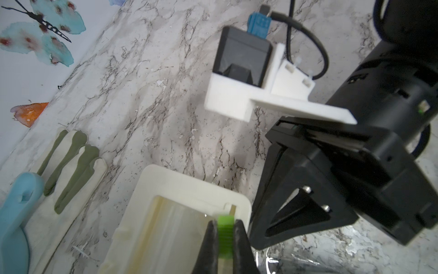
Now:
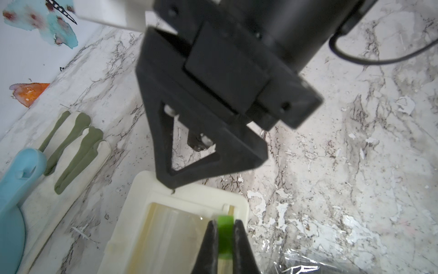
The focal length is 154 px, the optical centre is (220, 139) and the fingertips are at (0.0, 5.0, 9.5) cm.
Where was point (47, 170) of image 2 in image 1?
[47, 191]
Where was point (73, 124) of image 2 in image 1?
[70, 143]
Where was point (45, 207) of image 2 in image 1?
[46, 228]
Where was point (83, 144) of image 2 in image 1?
[79, 163]
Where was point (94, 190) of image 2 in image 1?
[93, 208]
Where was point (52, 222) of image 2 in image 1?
[53, 242]
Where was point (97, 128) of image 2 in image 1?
[93, 146]
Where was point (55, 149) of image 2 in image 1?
[54, 169]
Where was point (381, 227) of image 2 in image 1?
[382, 235]
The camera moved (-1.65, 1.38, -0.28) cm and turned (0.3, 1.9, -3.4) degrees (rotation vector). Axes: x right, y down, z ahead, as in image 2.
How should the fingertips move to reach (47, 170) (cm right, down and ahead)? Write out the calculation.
Match in image 1: (47, 191)
Lens distortion: small
Without the rotation = (47, 191) rotated by (-0.3, -1.9, 3.4) degrees = (32, 183)
Shift in x = 32 - 47 = -15 px
Pixels from centre = 32 - 220 = -188 px
Depth = (focal length * move right - pixels from centre * move ahead) / shift = (154 * (-1.65) - (-188) * (-0.28)) / (-15) = (-254.1 - 52.64) / (-15) = -306.74 / (-15) = 20.4 cm
Right of the camera ~ -23.2 cm
Down from the camera ~ 3.9 cm
From the fingertips = (right, down, depth) - fingertips = (-23.2, 3.9, 20.4) - (0.0, 5.0, 9.5) = (-23.2, -1.1, 10.9) cm
If I closed now, would that point be between the fingertips? no
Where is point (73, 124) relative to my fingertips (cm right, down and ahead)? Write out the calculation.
Match in image 1: (70, 143)
Lens distortion: small
Without the rotation = (70, 143) rotated by (-0.3, -1.9, 3.4) degrees = (60, 135)
Shift in x = 60 - 73 = -13 px
Pixels from centre = 60 - 220 = -160 px
Depth = (focal length * move right - pixels from centre * move ahead) / shift = (154 * (-1.65) - (-160) * (-0.28)) / (-13) = (-254.1 - 44.8) / (-13) = -298.9 / (-13) = 23.0 cm
Right of the camera ~ -22.1 cm
Down from the camera ~ -2.1 cm
From the fingertips = (right, down, depth) - fingertips = (-22.1, -2.1, 23.0) - (0.0, 5.0, 9.5) = (-22.1, -7.1, 13.5) cm
If I closed now, would that point be between the fingertips? no
